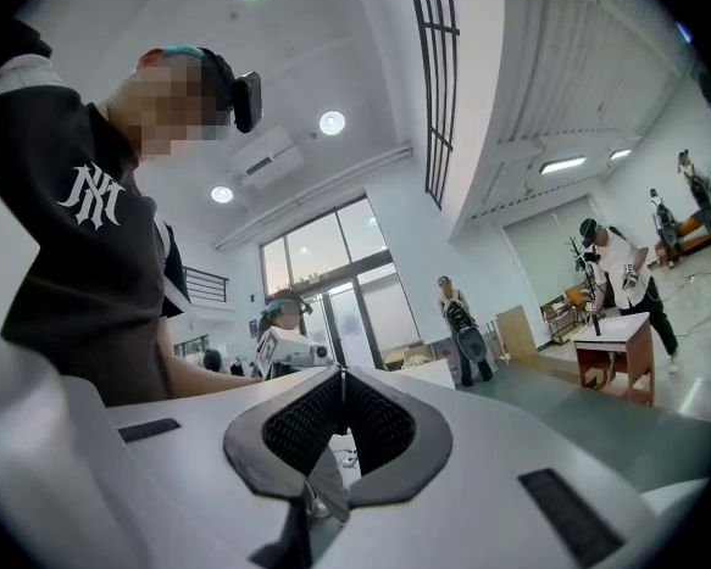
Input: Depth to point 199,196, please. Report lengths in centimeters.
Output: The camera is 335.7 cm from point 199,196.
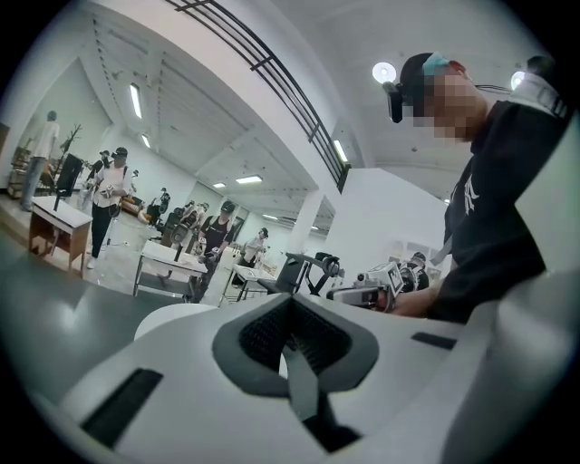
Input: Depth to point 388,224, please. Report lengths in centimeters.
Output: The camera is 242.7 cm from point 388,224.
